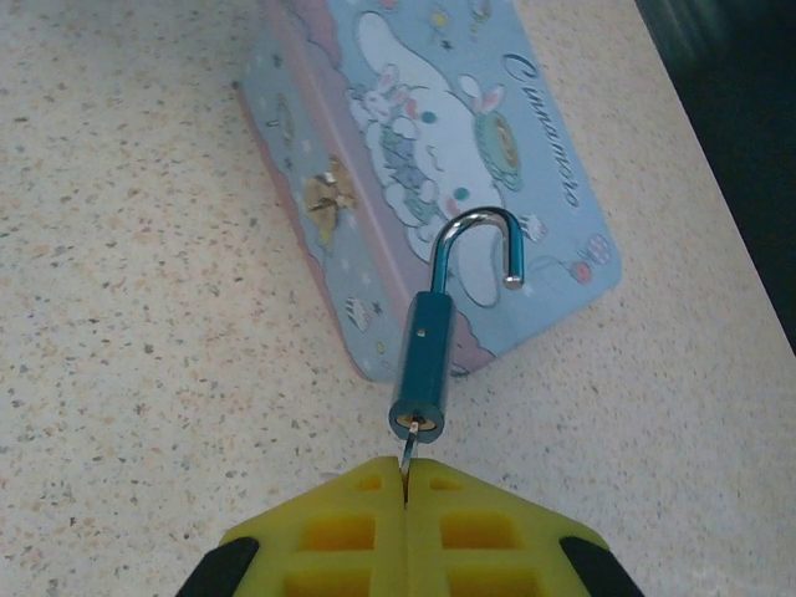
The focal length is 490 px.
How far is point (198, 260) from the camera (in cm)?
21.7
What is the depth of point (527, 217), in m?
0.219
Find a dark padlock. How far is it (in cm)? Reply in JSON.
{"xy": [425, 361], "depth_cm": 9.3}
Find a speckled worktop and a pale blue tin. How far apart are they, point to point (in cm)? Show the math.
Speckled worktop: pixel (126, 312), depth ≈ 19.8 cm
Pale blue tin: pixel (374, 124), depth ≈ 18.7 cm
Gap in the image plane ≈ 12.6 cm
Depth gap = 19.8 − 18.7 = 1.1 cm
Distance = √(gap in the image plane² + depth gap²) = √(12.6² + 1.1²) = 12.6 cm
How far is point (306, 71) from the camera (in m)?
0.177
